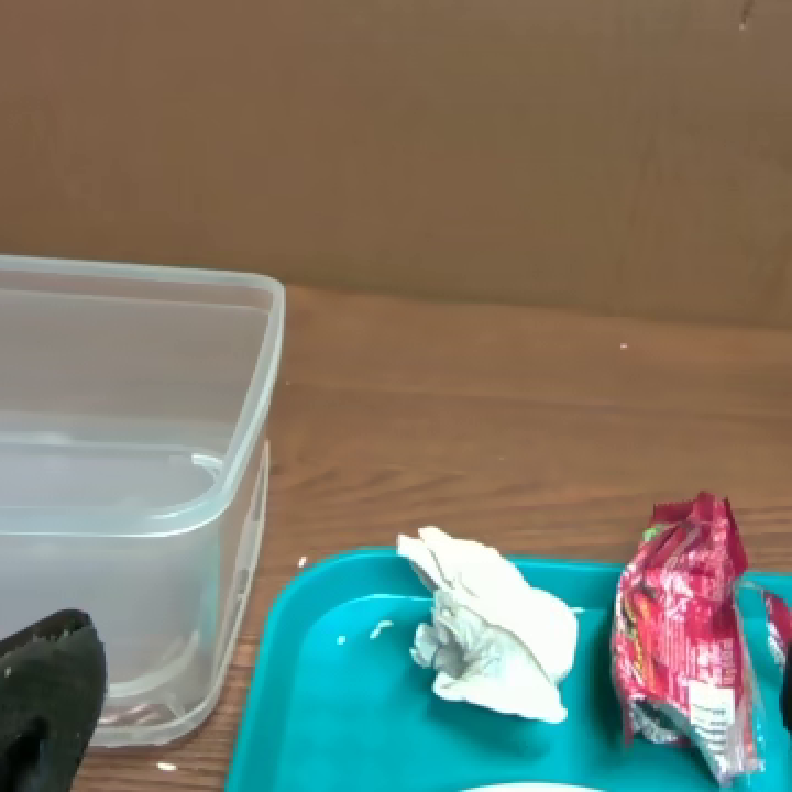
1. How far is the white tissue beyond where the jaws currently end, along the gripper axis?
Approximately 0.123m
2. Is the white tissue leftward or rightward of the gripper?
Right
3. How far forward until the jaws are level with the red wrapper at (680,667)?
Approximately 0.136m
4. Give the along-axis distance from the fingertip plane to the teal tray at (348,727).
Approximately 0.110m
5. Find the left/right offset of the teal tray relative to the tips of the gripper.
0.035m left
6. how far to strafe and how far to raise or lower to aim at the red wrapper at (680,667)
0.093m right, 0.148m down
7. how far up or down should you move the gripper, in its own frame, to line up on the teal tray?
0.151m down
